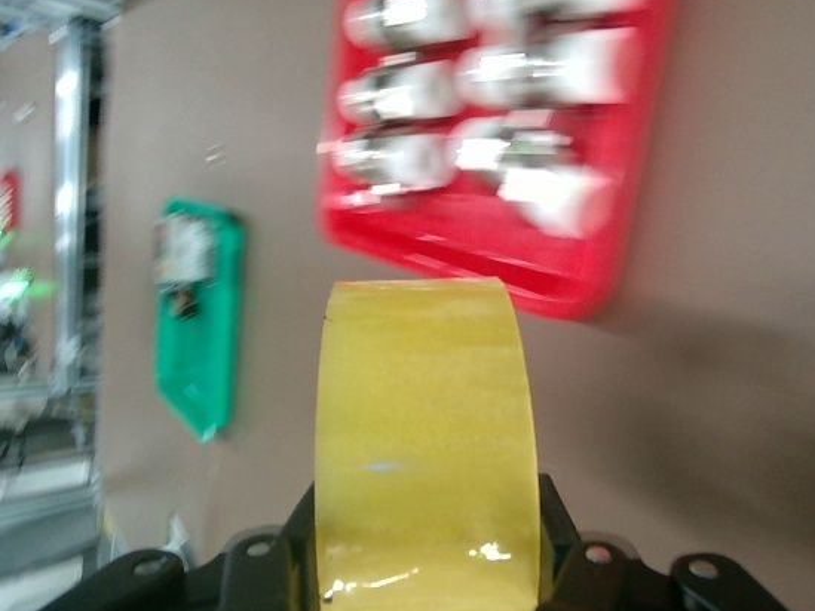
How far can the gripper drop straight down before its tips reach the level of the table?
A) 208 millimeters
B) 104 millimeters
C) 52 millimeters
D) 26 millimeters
A) 208 millimeters
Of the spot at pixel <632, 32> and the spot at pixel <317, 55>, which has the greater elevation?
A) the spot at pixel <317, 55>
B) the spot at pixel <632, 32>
B) the spot at pixel <632, 32>
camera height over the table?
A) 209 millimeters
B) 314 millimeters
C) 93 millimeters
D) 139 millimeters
B) 314 millimeters
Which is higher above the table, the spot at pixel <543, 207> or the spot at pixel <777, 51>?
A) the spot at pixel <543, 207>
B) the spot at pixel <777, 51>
A) the spot at pixel <543, 207>
